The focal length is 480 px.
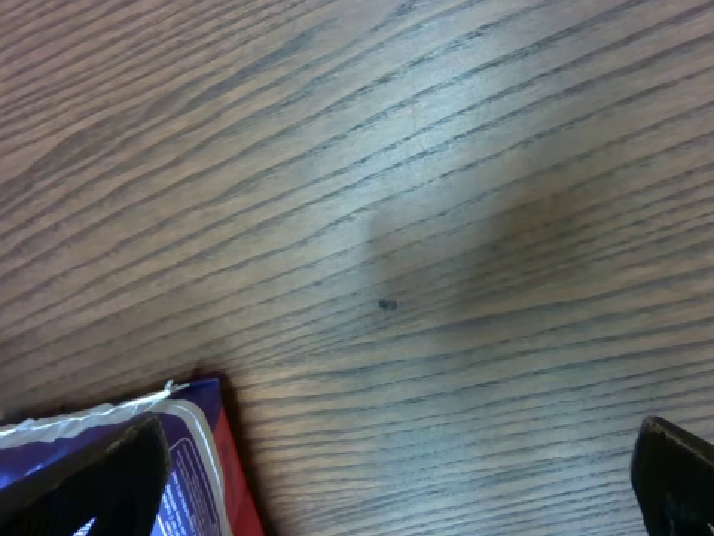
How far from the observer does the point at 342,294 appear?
197mm

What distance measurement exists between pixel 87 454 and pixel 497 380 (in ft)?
0.49

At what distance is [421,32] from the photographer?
168 mm

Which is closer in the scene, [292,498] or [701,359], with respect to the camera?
[701,359]

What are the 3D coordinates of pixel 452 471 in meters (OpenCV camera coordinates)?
(0.041, 0.087, 0.203)

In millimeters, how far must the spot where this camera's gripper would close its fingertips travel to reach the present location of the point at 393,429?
116

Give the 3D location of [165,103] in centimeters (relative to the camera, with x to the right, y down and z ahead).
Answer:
(-7.5, -6.5, 19.8)

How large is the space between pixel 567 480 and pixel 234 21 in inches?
8.79

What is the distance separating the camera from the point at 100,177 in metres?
0.21

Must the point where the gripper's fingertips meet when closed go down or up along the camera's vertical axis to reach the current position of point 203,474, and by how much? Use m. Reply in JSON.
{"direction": "down", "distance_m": 0.041}

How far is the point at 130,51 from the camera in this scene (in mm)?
197

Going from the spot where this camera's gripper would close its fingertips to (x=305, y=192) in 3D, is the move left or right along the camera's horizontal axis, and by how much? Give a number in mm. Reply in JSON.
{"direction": "left", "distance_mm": 27}

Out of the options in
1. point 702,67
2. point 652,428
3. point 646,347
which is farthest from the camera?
point 646,347

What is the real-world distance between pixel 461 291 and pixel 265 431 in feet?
0.36

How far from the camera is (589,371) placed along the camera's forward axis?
0.18 metres

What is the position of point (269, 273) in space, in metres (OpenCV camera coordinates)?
(-0.035, 0.002, 0.203)

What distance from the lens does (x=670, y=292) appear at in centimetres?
16.6

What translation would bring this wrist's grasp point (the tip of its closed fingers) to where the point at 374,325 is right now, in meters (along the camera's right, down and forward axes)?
(0.000, -0.011, 0.102)

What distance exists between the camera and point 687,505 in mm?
74

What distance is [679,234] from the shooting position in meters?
0.16

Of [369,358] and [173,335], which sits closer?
[369,358]

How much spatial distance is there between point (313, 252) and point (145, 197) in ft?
0.25

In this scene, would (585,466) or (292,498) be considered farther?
(292,498)

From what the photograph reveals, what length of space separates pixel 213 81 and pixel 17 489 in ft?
0.52

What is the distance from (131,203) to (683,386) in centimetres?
23.3

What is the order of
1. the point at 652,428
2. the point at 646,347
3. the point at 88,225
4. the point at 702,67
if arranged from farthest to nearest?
1. the point at 88,225
2. the point at 646,347
3. the point at 702,67
4. the point at 652,428

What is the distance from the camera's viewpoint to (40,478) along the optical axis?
71 mm
